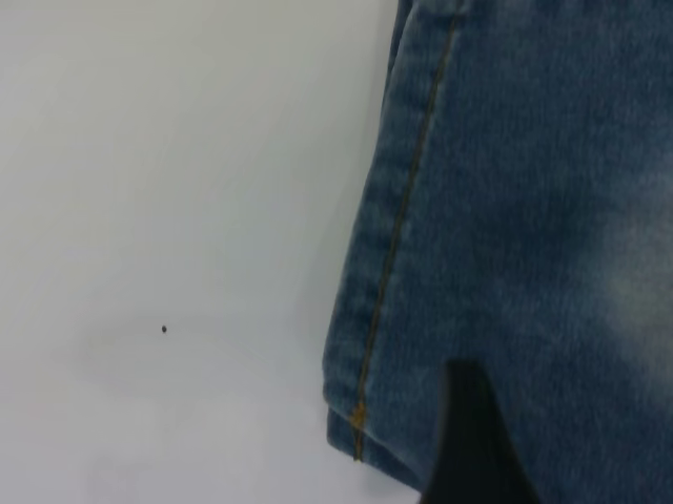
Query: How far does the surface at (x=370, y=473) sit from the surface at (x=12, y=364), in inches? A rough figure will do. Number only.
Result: 6
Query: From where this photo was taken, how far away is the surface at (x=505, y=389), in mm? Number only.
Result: 184
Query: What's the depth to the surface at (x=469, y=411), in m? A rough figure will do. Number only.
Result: 0.10
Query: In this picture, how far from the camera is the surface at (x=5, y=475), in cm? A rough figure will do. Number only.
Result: 25
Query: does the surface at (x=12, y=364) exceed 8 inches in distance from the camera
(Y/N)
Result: Y
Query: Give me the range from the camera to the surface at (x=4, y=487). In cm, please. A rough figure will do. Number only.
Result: 25
